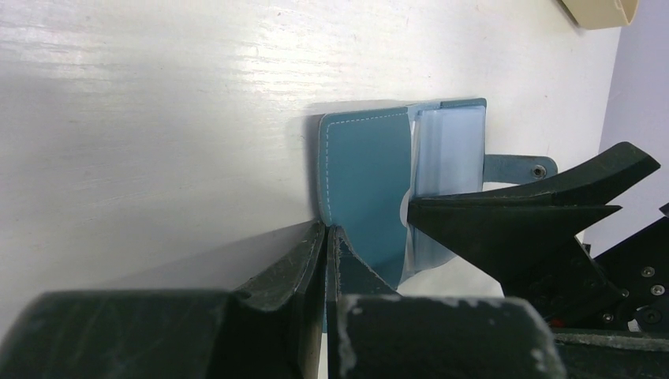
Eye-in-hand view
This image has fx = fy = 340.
<question>Answer this for the image: the spot at pixel (386,114) closer to the camera than the spot at pixel (174,218)?</question>
<answer>no</answer>
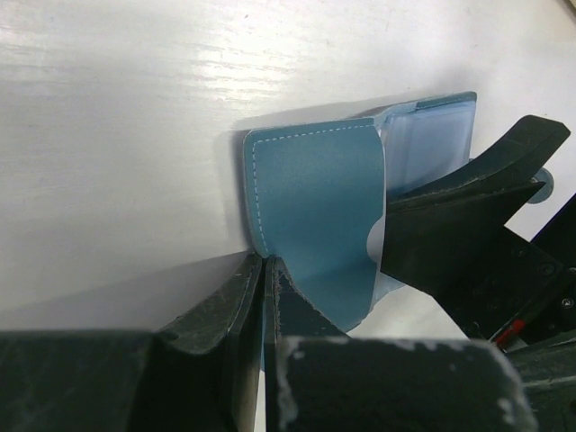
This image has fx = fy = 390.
<question>Answer this for the image: the spot at pixel (523,157) closer to the camera than the spot at pixel (261,182)?</question>
<answer>no</answer>
